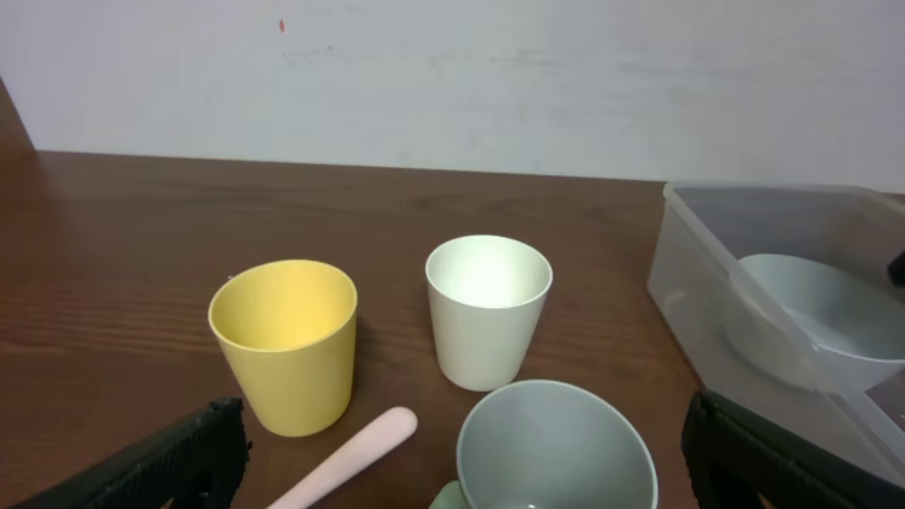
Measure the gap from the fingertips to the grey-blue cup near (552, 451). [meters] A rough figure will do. The gap is 0.15m.
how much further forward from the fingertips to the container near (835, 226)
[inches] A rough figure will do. Around 11in forward.
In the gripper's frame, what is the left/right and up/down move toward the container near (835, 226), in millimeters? The gripper should go 316mm right and 73mm down.
